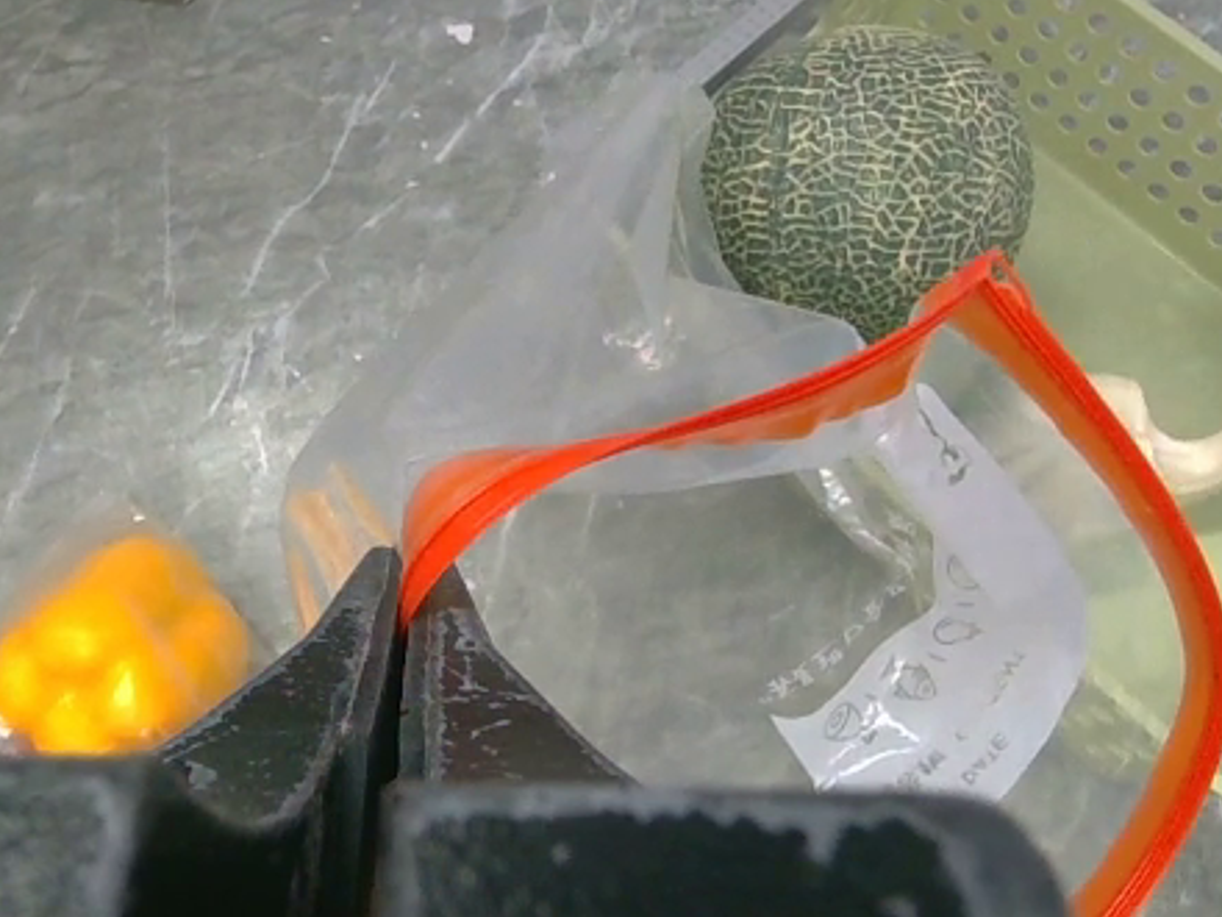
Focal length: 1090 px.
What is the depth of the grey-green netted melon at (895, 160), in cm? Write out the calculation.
Actual size ≈ 10.2 cm
Edges: (719, 249), (1012, 102)
Size in pixels = √((1012 − 719)² + (249 − 102)²) = 328 px
Distance = focal length × actual size ÷ size in pixels = 1090 × 10.2 ÷ 328 = 33.9 cm
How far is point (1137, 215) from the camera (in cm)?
44.9
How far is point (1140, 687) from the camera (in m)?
0.396
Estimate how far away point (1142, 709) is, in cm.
32.5
